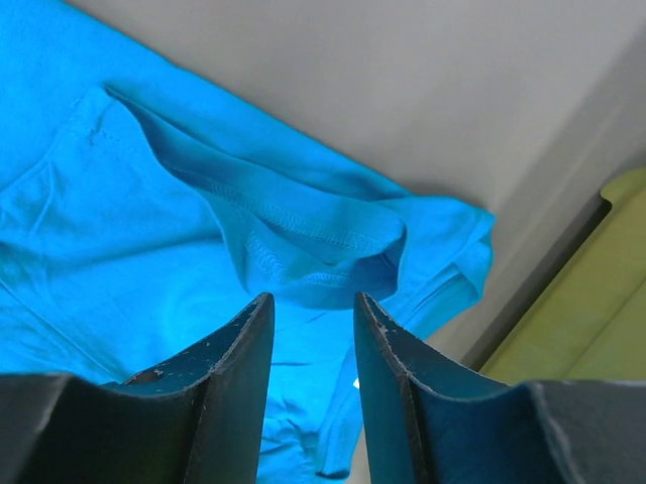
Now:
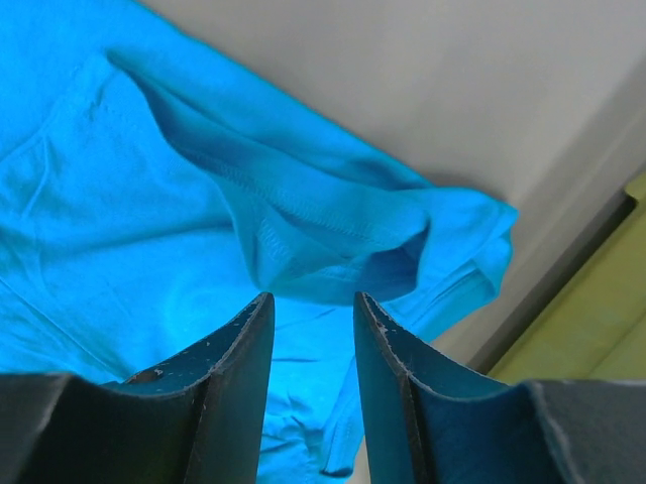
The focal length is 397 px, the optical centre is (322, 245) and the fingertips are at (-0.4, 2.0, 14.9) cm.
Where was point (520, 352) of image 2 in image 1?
[506, 352]
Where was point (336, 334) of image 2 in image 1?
[327, 337]
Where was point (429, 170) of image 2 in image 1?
[411, 181]
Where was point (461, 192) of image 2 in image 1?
[439, 200]
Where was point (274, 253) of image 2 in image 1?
[261, 262]
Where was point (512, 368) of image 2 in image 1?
[499, 368]
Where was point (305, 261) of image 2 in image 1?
[291, 269]
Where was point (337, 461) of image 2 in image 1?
[333, 463]
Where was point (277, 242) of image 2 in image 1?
[264, 251]
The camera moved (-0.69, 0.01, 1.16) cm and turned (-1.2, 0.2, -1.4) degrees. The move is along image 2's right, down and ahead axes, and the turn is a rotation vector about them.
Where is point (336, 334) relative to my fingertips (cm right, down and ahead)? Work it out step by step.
In image 1: (327, 337)
Lens distortion: small
Without the rotation = (327, 337) rotated by (1.2, -0.2, 1.4) degrees = (323, 328)
Shift in x = 323 - 336 = -13 px
Pixels from centre = 323 - 322 = 1 px
Depth = (focal length × move right - pixels from centre × move ahead) / shift = (397 × (-0.69) - 1 × 1.16) / (-13) = (-273.93 - 1.16) / (-13) = -275.09 / (-13) = 21.2 cm
Right of the camera = (x - centre x) × depth / focal length = (336 - 322) × 21.2 / 397 = 0.7 cm
Down from the camera = (y - centre y) × depth / focal length = (334 - 245) × 21.2 / 397 = 4.8 cm
Offset = (right, down, depth) - fingertips = (0.7, 4.8, 21.2) - (-0.4, 2.0, 14.9) = (1.1, 2.8, 6.3) cm
Would the fingertips close on that exact spot? no
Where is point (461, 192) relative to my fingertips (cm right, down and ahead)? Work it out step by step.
In image 1: (439, 200)
Lens distortion: small
Without the rotation = (439, 200) rotated by (1.2, -0.2, 1.4) degrees = (439, 194)
Shift in x = 439 - 461 = -22 px
Pixels from centre = 439 - 322 = 117 px
Depth = (focal length × move right - pixels from centre × move ahead) / shift = (397 × (-0.69) - 117 × 1.16) / (-22) = (-273.93 - 135.72) / (-22) = -409.65 / (-22) = 18.6 cm
Right of the camera = (x - centre x) × depth / focal length = (461 - 322) × 18.6 / 397 = 6.5 cm
Down from the camera = (y - centre y) × depth / focal length = (192 - 245) × 18.6 / 397 = -2.5 cm
Offset = (right, down, depth) - fingertips = (6.5, -2.5, 18.6) - (-0.4, 2.0, 14.9) = (6.9, -4.5, 3.7) cm
Would the fingertips close on that exact spot? no
